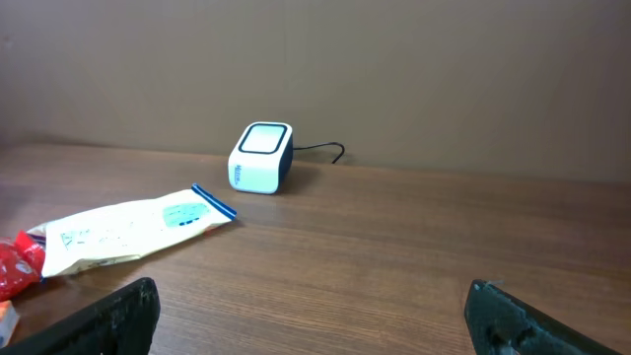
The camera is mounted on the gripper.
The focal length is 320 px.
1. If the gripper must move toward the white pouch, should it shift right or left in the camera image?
left
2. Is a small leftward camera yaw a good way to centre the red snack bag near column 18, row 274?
yes
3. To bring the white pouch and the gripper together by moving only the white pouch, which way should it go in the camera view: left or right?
right
